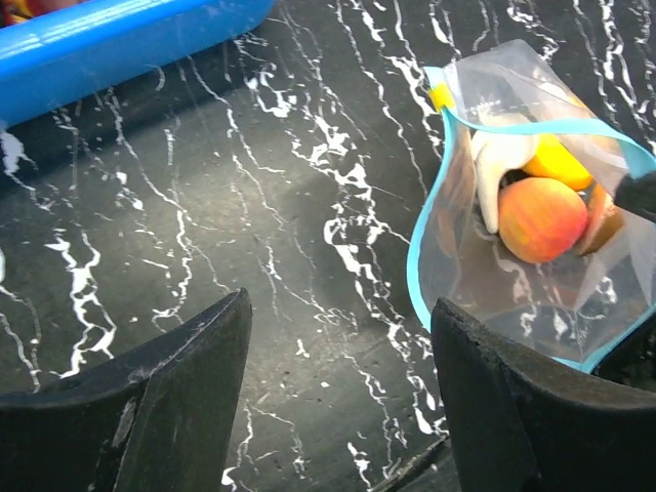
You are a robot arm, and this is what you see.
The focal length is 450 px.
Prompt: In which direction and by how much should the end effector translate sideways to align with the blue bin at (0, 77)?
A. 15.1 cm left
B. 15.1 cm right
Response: A

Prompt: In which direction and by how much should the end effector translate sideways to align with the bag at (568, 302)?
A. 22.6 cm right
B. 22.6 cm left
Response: A

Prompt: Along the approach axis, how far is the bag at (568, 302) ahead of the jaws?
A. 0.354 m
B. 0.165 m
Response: B

